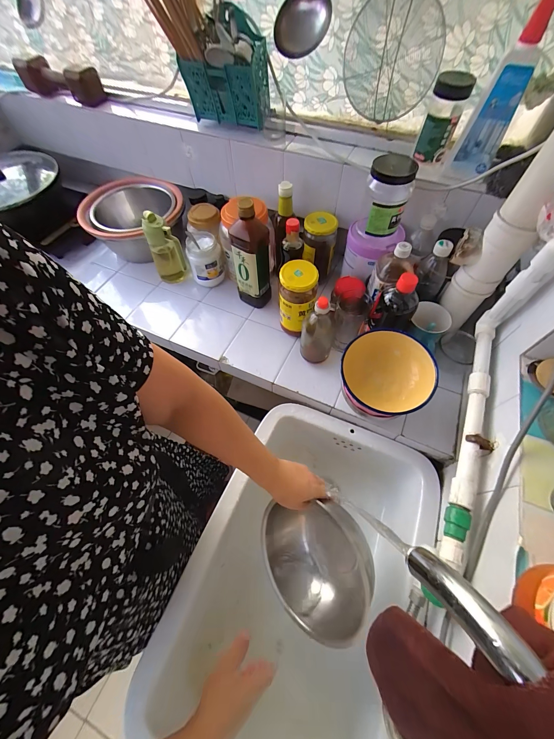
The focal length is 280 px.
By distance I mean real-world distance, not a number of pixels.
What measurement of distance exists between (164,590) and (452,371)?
0.717 m

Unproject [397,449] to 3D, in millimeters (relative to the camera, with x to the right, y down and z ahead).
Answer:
(263, 175, 621)

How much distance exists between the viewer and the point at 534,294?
495mm

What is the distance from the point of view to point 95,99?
2.661 feet

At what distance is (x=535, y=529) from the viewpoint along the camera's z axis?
0.352 m

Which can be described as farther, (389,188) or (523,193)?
(389,188)

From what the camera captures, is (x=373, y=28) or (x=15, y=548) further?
(x=373, y=28)

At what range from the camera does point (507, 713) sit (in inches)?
5.18

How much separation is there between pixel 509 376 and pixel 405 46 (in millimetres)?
632

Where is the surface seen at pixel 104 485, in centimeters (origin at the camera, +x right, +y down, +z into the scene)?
(-14.7, 10.0, 24.3)

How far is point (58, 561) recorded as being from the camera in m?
0.226

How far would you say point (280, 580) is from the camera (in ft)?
1.802

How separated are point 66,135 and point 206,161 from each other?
560mm

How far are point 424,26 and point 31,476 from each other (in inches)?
33.72

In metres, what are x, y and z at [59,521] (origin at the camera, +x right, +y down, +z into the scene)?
(-0.163, 0.115, 0.213)

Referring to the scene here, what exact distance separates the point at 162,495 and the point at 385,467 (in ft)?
1.789

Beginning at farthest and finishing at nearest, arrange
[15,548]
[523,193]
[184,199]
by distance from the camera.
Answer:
[184,199] → [523,193] → [15,548]

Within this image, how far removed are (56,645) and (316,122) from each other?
95.6 centimetres

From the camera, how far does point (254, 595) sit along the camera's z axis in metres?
0.606

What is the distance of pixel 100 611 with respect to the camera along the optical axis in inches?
10.30

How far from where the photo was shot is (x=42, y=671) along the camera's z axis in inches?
8.06

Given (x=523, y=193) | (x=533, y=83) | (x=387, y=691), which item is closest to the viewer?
(x=387, y=691)
